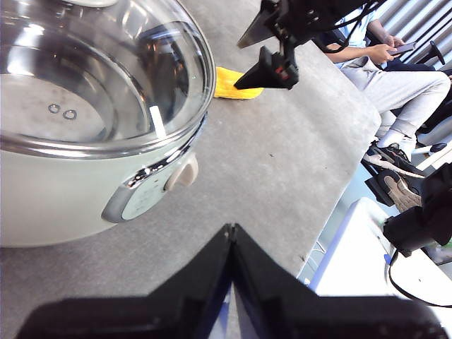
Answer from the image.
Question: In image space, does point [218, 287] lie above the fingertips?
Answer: No.

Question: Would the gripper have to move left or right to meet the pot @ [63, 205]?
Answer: Left.

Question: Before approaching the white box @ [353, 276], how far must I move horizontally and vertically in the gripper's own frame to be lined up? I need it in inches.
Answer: 6.5 inches right; 8.5 inches down.

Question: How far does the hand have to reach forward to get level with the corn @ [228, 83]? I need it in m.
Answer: Approx. 0.387 metres.

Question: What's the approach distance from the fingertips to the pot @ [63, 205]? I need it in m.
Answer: Approx. 0.059 metres.

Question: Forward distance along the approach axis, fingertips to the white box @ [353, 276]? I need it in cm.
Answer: Approx. 24.3 centimetres.

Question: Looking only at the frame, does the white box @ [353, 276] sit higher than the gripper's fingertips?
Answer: No.

